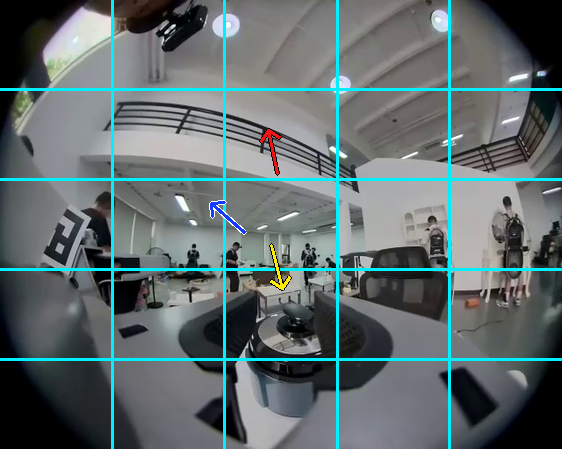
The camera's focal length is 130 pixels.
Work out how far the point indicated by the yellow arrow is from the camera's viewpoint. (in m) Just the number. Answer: 2.22
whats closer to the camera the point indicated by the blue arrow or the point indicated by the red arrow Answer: point indicated by the red arrow
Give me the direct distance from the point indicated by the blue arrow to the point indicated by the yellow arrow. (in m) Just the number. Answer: 3.15
